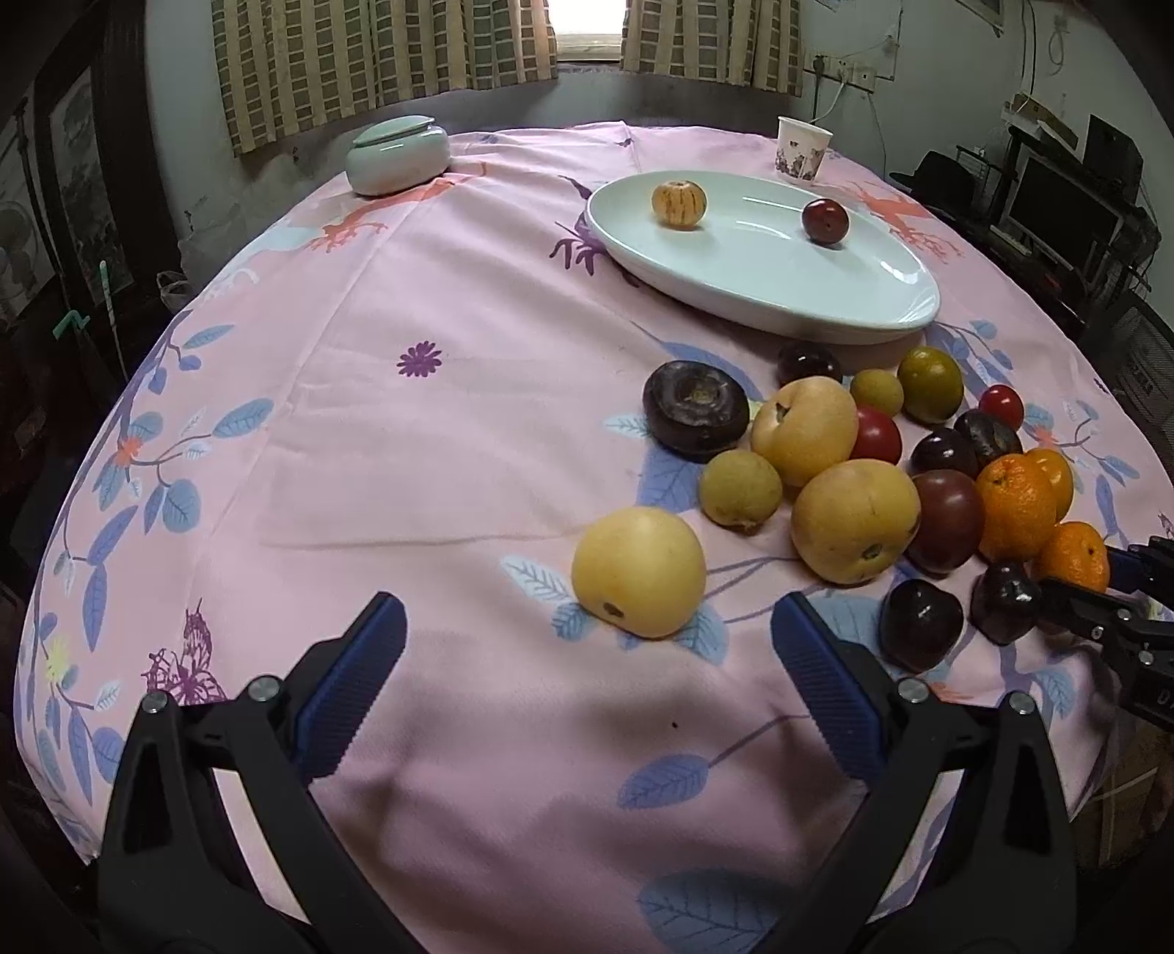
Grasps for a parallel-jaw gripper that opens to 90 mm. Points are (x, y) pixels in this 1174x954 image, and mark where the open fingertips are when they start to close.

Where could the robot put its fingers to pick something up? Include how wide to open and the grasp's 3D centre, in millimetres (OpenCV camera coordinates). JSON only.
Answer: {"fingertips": [[542, 559], [734, 594]], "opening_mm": 61, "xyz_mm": [16, 35, 135]}

